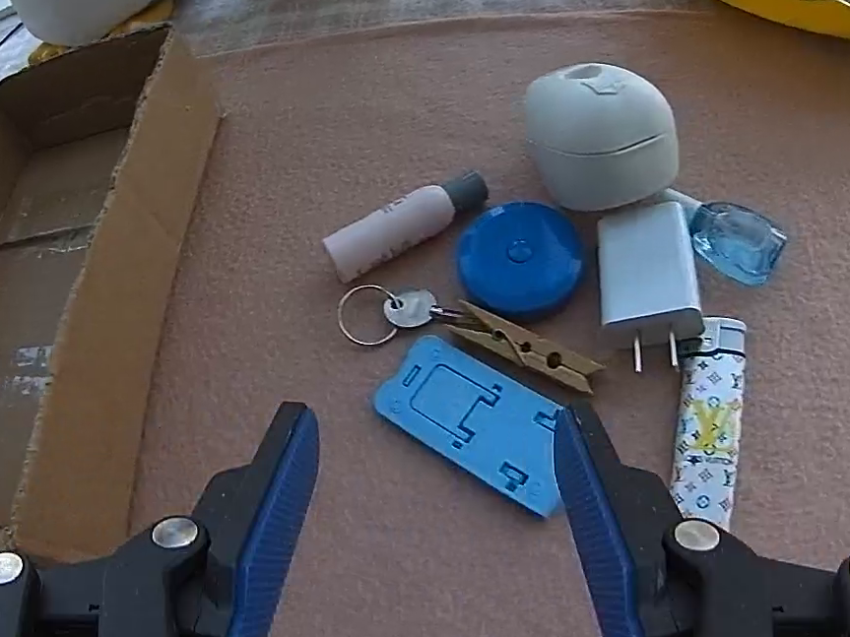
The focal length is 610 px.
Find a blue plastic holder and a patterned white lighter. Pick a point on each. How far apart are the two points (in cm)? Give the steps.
Blue plastic holder: at (478, 418), depth ≈ 20.7 cm
Patterned white lighter: at (713, 365), depth ≈ 19.7 cm
Difference in the image plane ≈ 8.5 cm
Depth difference = 20.7 − 19.7 = 1.0 cm
Total distance = √(difference in the image plane² + depth difference²) = √(8.5² + 1.0²) = 8.6 cm
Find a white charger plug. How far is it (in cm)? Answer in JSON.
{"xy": [641, 245], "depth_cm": 21.1}
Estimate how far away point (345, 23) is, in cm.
35.6
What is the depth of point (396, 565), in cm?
18.9
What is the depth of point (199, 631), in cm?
6.1
